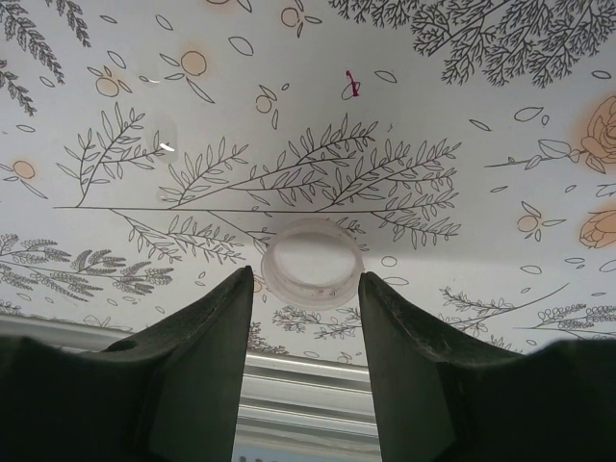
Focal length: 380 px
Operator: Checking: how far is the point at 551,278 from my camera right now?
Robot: 160 millimetres.
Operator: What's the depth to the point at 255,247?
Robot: 165 millimetres.
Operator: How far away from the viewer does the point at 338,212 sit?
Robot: 152 millimetres.
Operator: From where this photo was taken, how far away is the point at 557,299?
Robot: 165 millimetres.
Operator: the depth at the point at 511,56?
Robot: 117 millimetres.
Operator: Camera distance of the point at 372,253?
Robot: 161 millimetres.
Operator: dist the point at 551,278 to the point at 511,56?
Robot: 95 millimetres.
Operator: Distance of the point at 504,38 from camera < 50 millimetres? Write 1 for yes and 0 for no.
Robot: 0
